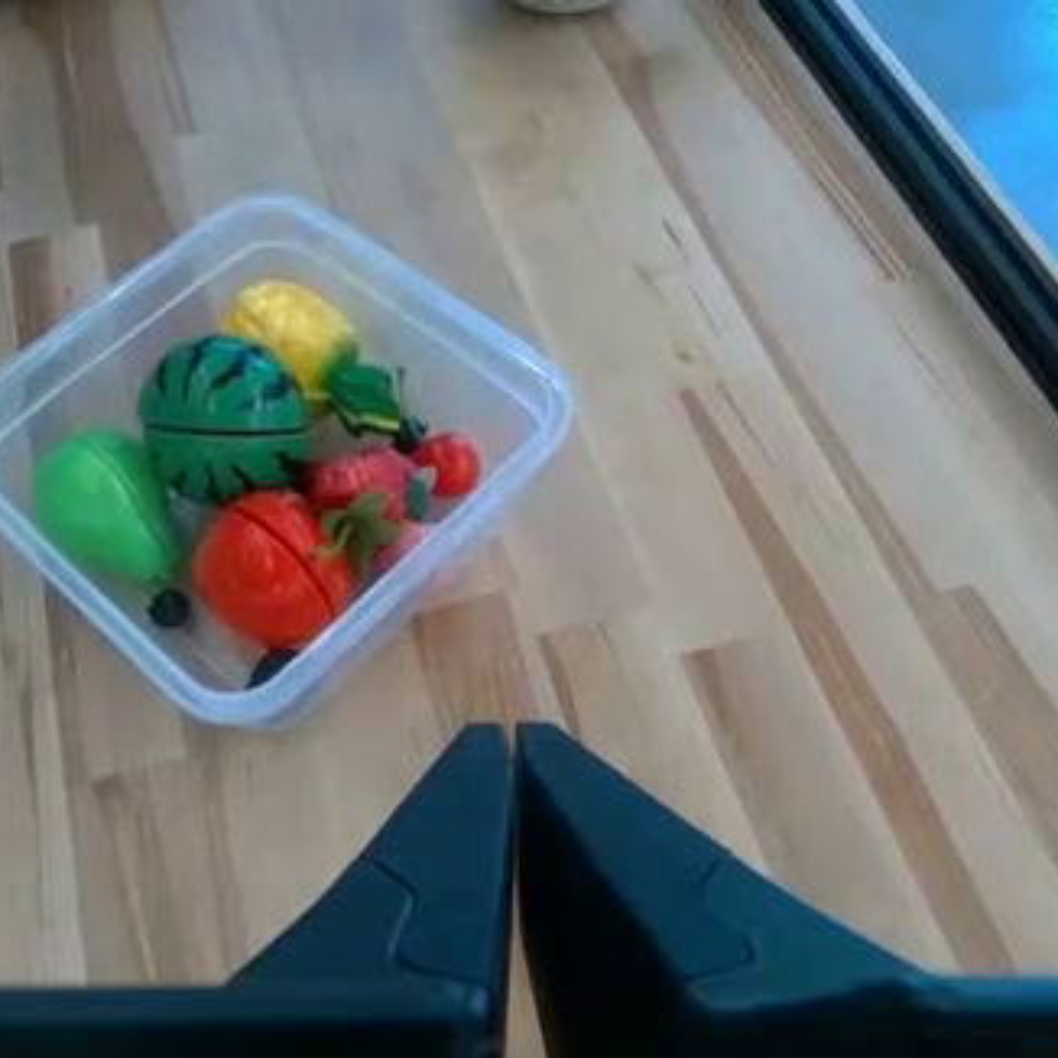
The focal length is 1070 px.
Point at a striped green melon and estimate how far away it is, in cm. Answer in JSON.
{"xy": [222, 404], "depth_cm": 36.7}
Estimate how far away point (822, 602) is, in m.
0.391
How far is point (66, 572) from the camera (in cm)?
36.7
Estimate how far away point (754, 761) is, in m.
0.364
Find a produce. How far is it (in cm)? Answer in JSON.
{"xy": [98, 498], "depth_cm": 37.5}
